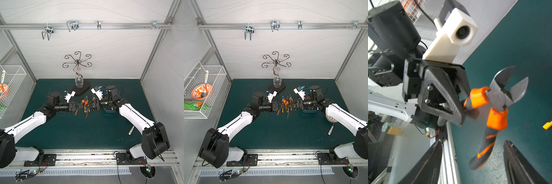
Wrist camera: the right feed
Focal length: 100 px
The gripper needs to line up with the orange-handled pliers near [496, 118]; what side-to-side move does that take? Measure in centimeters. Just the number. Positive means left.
-3
